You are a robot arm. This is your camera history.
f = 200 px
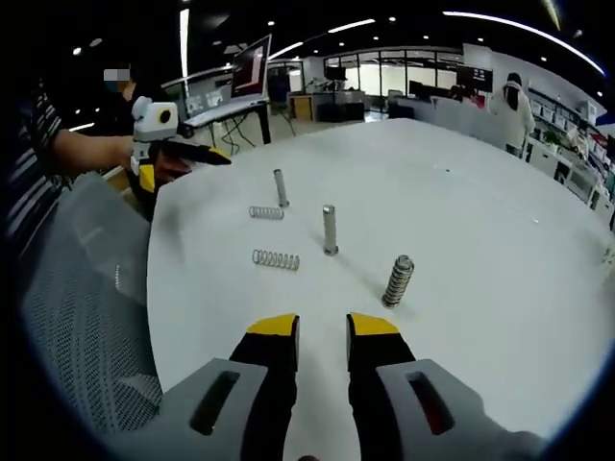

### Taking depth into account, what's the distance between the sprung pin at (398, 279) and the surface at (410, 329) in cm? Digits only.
5.1

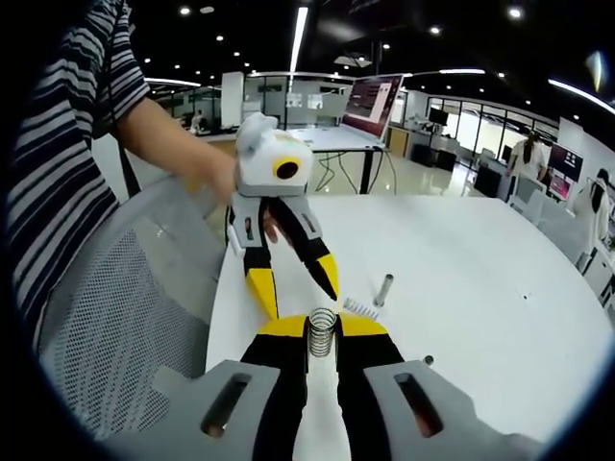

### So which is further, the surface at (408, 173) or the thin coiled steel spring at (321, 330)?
surface at (408, 173)

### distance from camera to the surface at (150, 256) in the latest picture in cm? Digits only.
20.0

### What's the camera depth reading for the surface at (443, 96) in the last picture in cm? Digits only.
422.9

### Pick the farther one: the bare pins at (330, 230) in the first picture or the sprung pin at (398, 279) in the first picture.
bare pins

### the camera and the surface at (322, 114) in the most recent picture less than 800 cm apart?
yes

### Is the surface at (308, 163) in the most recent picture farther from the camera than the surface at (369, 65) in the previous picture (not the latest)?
no

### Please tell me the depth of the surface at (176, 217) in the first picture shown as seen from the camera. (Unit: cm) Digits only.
31.6

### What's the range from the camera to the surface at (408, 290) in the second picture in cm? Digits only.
29.7

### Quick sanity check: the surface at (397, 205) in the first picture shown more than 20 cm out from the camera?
yes

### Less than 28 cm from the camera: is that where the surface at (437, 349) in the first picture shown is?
yes

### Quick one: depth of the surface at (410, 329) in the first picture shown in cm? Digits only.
14.4

